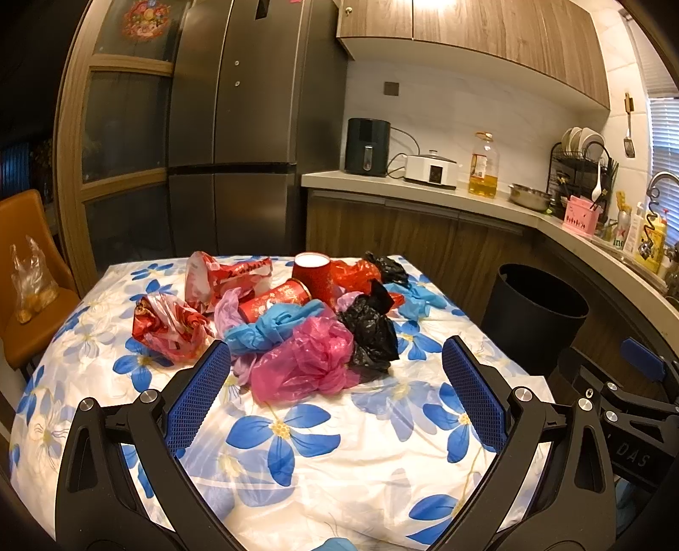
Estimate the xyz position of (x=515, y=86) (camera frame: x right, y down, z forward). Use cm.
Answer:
(104.7, -111.2, 95.2)

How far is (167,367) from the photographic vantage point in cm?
24.3

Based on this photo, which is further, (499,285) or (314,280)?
(499,285)

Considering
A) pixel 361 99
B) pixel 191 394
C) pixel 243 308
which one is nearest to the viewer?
pixel 191 394

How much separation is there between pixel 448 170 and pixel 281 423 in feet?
3.88

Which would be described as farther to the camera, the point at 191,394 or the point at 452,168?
the point at 452,168

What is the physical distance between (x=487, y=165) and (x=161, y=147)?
167.8cm

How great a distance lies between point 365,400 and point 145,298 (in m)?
0.27

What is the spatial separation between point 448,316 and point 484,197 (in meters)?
0.88

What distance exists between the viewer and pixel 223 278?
0.33 meters

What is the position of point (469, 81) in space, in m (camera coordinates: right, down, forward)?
(0.759, -1.120, 1.045)

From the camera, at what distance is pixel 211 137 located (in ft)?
2.89

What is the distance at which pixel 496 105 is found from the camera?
105.9 cm

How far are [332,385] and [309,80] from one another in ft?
3.46

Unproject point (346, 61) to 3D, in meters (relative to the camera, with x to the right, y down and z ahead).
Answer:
(0.045, -1.237, 1.129)

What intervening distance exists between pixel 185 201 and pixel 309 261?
1033 millimetres

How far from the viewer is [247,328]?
0.26 meters

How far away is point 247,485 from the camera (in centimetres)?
15.2

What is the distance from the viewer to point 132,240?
981 mm

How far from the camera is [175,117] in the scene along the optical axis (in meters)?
0.88

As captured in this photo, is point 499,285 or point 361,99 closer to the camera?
point 499,285

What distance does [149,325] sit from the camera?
0.23 metres

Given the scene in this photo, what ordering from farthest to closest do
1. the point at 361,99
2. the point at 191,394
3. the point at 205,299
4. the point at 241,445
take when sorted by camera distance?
the point at 361,99, the point at 205,299, the point at 241,445, the point at 191,394
